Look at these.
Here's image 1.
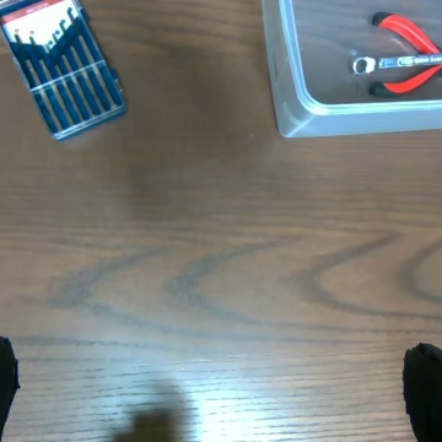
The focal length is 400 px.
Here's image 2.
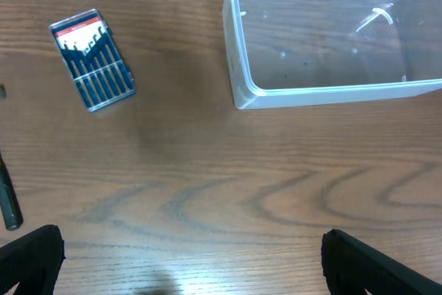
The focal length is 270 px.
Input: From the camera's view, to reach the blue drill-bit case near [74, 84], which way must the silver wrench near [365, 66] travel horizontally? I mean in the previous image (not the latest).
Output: left
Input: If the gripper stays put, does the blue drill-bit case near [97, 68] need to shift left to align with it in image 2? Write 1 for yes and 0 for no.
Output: 0
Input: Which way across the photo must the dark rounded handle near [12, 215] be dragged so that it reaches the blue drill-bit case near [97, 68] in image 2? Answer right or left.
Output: right
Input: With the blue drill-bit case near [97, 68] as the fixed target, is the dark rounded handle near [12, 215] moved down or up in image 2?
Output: up
